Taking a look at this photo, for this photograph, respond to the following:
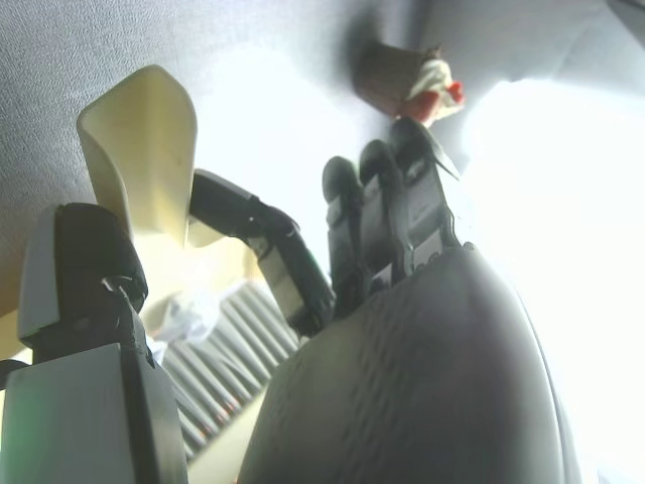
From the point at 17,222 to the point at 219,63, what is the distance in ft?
0.37

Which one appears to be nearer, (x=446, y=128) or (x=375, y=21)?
(x=375, y=21)

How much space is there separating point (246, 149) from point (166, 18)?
0.09 meters

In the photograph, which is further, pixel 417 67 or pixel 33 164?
pixel 417 67

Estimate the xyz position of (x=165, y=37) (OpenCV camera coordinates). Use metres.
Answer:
(-0.074, -0.091, 0.136)

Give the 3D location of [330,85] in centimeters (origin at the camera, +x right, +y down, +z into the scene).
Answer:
(-1.1, -12.8, 24.7)

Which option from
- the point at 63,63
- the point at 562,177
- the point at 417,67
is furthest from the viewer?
the point at 562,177

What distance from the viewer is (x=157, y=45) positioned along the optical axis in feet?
0.45

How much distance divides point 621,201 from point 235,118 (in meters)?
0.34

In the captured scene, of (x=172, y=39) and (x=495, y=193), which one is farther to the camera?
(x=495, y=193)

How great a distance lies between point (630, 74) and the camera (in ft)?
0.76

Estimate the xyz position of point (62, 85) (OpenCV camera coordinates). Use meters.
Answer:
(-0.102, -0.062, 0.117)

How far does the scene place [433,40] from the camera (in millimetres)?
313

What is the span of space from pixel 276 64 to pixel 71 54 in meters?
0.11

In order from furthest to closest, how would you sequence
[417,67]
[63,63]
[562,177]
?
1. [562,177]
2. [417,67]
3. [63,63]

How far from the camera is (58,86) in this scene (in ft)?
0.38

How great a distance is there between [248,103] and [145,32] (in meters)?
0.07

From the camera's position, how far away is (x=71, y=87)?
120 mm

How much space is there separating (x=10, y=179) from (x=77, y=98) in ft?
0.13

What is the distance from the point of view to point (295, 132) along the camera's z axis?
0.803 feet

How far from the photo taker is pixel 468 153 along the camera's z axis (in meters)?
0.37

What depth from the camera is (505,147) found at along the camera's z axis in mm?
338

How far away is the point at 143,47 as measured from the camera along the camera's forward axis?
0.431ft
